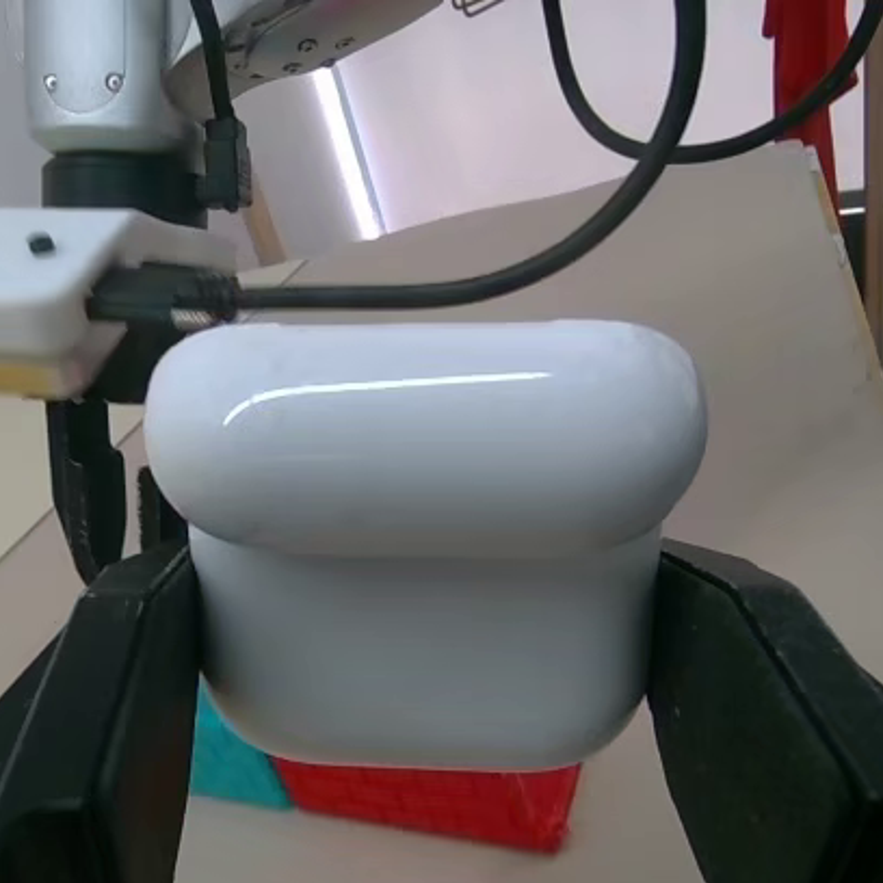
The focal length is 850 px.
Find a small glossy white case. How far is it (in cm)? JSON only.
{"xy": [427, 507], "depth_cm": 7.5}
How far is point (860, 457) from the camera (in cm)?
27.5
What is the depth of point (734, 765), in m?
0.073
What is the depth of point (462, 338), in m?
0.076
